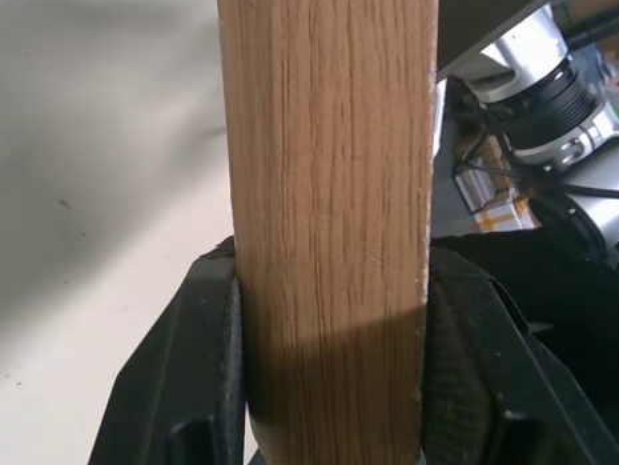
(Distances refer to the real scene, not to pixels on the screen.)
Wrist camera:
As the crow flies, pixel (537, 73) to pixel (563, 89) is 2.1 cm.
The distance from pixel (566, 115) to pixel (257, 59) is 29.6 cm.
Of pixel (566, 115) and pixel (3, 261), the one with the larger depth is pixel (566, 115).
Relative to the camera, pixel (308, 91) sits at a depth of 7.5 cm.
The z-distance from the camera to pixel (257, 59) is 7.5 cm.
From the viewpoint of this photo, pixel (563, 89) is 31.6 cm away.
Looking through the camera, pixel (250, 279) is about 8.2 cm away.
